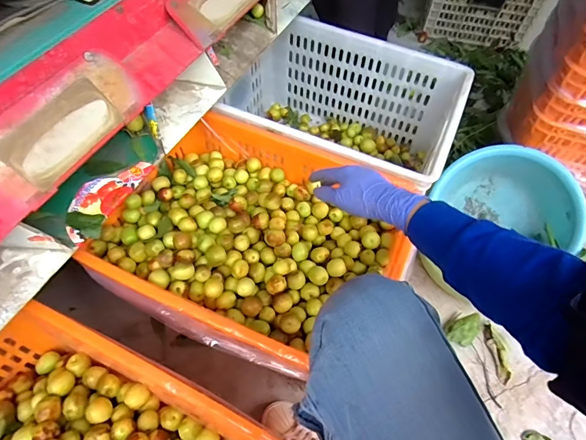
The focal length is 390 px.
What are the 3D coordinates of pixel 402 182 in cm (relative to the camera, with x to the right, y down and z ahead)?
(20.1, -6.9, 71.8)

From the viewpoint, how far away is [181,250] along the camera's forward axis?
2.131 ft

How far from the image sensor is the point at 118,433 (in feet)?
1.770

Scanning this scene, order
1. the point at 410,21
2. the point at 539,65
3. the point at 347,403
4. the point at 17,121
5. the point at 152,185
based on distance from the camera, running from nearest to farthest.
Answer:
1. the point at 347,403
2. the point at 17,121
3. the point at 152,185
4. the point at 539,65
5. the point at 410,21

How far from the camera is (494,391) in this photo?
770 millimetres

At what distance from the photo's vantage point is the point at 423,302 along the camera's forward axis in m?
0.356

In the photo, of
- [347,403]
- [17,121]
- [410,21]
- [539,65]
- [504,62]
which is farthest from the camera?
[410,21]

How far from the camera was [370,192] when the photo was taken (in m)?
0.442

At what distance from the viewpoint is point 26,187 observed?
0.475 meters

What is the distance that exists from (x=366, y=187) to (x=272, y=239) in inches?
10.13

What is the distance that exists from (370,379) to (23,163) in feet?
1.497

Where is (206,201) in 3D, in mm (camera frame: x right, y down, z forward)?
(-165, -35, 758)

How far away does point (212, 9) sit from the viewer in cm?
70.1

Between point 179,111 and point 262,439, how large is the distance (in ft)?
1.777

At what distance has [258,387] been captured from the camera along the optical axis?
2.539ft

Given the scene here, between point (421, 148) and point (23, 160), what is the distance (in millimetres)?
918

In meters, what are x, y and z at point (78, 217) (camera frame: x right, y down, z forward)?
(-0.305, -0.003, 0.566)

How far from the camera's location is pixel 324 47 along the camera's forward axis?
98.0 centimetres

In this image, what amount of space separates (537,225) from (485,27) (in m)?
0.826

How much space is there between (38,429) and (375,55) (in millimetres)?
952

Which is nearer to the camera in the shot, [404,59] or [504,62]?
[404,59]

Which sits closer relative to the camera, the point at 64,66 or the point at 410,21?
the point at 64,66

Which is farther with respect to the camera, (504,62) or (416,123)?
(504,62)
